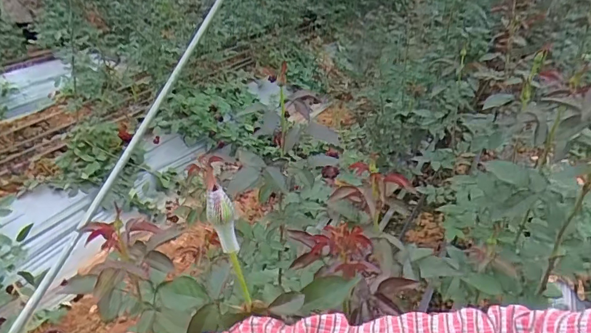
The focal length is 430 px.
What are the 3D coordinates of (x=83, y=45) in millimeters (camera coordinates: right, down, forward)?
(-943, -535, 1904)

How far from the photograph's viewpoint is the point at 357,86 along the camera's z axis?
2076mm

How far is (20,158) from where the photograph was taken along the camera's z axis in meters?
1.92

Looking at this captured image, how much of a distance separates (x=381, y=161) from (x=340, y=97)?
1023mm

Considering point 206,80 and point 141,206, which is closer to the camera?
point 141,206

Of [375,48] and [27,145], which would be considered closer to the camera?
[375,48]

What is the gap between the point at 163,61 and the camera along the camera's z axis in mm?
2380

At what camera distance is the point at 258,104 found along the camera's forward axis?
2617 mm

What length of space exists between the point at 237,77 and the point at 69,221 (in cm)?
148.0

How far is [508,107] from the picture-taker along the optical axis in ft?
2.47

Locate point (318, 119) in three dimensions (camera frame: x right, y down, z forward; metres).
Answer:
(0.147, -0.295, 2.720)

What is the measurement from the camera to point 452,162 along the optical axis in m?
1.06

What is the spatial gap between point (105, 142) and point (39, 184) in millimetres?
310

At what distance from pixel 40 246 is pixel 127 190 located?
1.525 ft

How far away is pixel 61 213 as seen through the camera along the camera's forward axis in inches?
68.77

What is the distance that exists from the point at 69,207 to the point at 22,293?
1.601 ft

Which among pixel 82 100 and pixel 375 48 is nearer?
pixel 375 48

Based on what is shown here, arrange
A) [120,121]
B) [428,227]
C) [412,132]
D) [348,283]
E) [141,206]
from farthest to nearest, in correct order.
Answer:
[120,121]
[141,206]
[412,132]
[428,227]
[348,283]

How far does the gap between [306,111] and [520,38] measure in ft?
5.09

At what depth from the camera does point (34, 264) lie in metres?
1.47

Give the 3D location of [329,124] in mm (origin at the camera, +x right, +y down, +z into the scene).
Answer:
(220, -271, 2751)

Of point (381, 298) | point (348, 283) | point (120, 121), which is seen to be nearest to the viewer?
point (348, 283)

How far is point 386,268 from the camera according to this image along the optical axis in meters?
0.51
